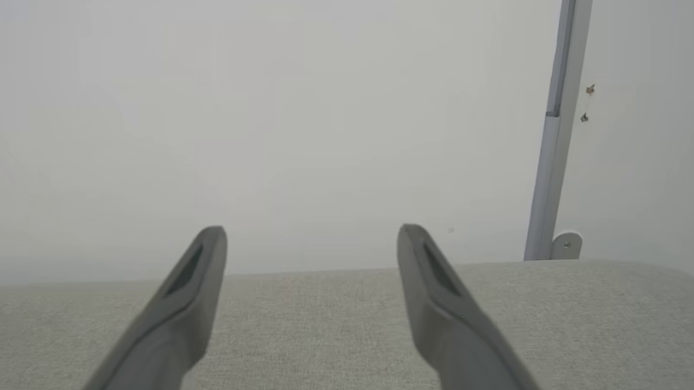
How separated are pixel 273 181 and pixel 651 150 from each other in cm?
55.3

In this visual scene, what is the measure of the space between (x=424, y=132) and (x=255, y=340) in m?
0.327

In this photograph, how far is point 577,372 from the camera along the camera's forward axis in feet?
1.095

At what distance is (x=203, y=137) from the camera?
52.8 cm

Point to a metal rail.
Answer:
(564, 71)

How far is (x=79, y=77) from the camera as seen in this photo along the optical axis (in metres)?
0.481

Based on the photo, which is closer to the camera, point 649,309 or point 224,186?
point 649,309

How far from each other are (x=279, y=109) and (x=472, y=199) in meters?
0.286

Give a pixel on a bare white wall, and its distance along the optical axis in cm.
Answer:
[184, 29], 47.0 cm

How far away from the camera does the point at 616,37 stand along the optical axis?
58.0cm

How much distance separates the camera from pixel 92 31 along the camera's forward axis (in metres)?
0.460

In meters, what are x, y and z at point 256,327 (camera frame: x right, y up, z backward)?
(-0.079, -0.116, -0.377)

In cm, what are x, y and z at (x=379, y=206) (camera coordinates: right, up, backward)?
(4.4, -1.5, -59.2)

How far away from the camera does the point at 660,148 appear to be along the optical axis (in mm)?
661

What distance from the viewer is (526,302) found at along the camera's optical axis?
0.406 meters

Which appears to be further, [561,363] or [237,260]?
[237,260]

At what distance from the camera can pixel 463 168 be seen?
57.7 cm

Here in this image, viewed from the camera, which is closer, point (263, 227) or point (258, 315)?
point (258, 315)

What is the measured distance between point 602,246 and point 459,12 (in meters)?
0.471
